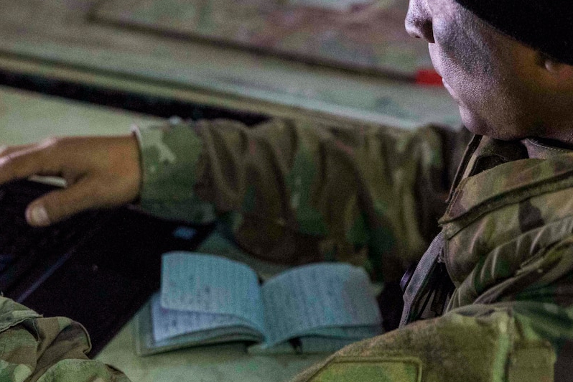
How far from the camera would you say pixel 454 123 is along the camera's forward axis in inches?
54.8

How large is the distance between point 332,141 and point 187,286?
0.24 meters

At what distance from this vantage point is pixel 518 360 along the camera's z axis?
2.12 ft

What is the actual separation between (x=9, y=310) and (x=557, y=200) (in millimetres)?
453

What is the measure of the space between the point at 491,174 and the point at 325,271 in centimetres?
35

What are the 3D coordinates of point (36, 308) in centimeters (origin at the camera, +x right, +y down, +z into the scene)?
(-24, 11, 100)

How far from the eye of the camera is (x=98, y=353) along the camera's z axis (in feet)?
3.21

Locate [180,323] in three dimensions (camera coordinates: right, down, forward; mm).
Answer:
(-100, 125, 988)

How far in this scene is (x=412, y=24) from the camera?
0.80 m

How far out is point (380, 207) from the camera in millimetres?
1116

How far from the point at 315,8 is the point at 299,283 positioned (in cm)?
82

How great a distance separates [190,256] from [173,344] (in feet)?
0.40

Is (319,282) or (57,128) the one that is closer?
(319,282)

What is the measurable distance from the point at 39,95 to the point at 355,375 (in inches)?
37.9

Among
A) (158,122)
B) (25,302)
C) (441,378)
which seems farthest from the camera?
(158,122)

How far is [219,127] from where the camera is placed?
3.82 ft

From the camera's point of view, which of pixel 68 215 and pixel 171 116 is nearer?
pixel 68 215

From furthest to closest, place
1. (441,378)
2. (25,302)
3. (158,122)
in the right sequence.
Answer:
(158,122), (25,302), (441,378)

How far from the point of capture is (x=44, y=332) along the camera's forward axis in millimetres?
851

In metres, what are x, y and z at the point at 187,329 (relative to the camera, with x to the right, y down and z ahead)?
(-0.09, 0.13, 0.98)

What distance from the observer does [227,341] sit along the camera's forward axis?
99cm

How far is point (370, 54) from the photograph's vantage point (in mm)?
1581
